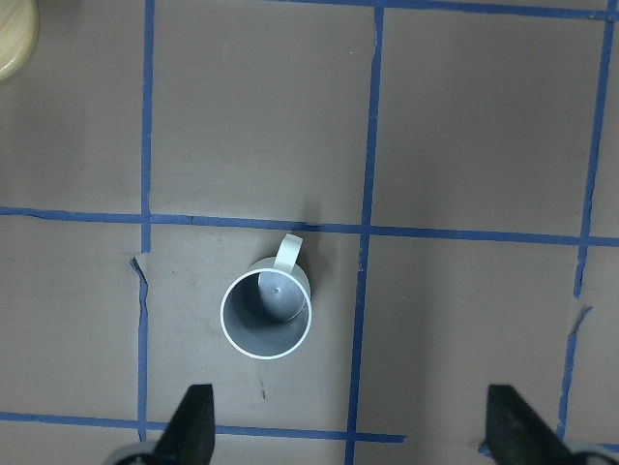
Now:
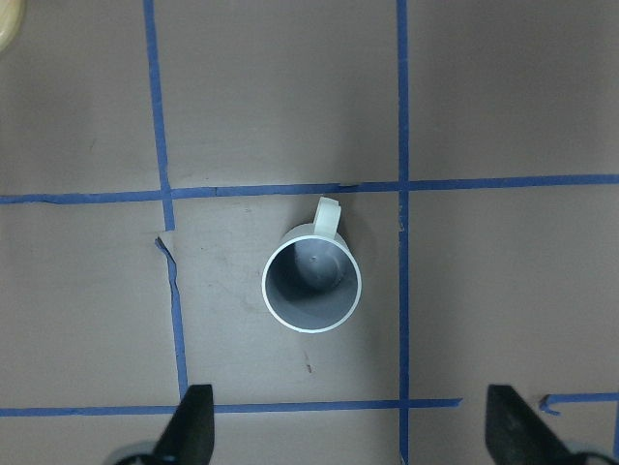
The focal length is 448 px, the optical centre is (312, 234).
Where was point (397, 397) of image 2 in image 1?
[344, 429]
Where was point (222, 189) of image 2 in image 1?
[198, 218]
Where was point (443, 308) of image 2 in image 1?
[394, 347]
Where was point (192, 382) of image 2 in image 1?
[151, 399]
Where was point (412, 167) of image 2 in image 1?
[374, 213]
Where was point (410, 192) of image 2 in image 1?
[371, 236]
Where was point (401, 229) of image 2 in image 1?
[360, 269]
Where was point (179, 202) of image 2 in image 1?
[157, 227]
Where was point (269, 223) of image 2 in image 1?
[238, 253]
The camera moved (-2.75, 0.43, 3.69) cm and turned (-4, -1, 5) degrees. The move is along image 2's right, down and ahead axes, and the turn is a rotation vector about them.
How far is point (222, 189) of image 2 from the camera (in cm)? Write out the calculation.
Same point in image 1: (198, 218)
Lens distortion: small
Corrected for the turn = (198, 218) rotated by (4, 1, -5) degrees = (204, 196)
Parallax in x = 204 − 222 = -18 px
Pixels from centre = 204 − 312 = -108 px
Depth = (focal length × move right − pixels from centre × move ahead) / parallax = (448 × (-2.75) − (-108) × 3.69) / (-18) = (-1232 − (-398.52)) / (-18) = -833.48 / (-18) = 46.3 cm
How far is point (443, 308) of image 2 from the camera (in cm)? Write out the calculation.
Same point in image 1: (394, 347)
Lens distortion: small
Corrected for the turn = (394, 347) rotated by (4, 1, -5) degrees = (409, 307)
Parallax in x = 409 − 443 = -34 px
Pixels from centre = 409 − 312 = 97 px
Depth = (focal length × move right − pixels from centre × move ahead) / parallax = (448 × (-2.75) − 97 × 3.69) / (-34) = (-1232 − 357.93) / (-34) = -1589.93 / (-34) = 46.8 cm
